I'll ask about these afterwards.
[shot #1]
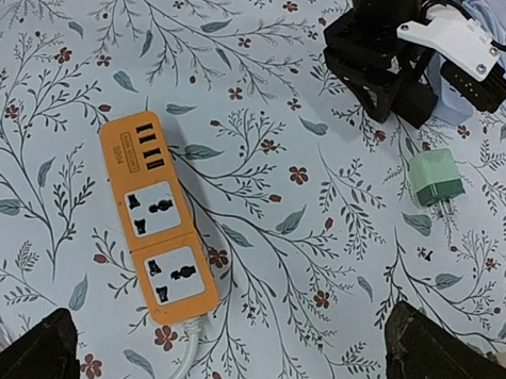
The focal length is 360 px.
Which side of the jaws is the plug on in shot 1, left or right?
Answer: Right.
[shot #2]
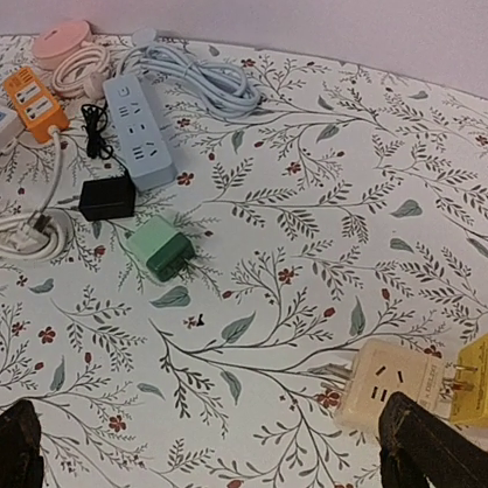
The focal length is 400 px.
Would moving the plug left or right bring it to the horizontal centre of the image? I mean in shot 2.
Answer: Left.
